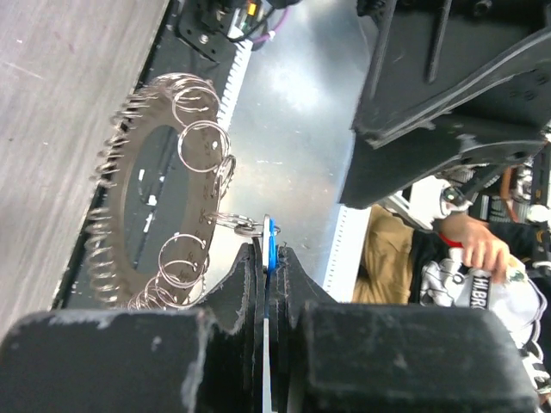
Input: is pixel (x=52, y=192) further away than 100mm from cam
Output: yes
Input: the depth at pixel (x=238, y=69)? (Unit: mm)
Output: It's roughly 495mm from the lens.
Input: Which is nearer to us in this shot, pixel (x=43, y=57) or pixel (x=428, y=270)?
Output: Pixel (x=43, y=57).
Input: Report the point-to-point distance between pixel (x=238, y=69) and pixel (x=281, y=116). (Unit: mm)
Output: They're about 109mm apart.
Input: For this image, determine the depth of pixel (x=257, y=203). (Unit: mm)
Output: 541mm from the camera.
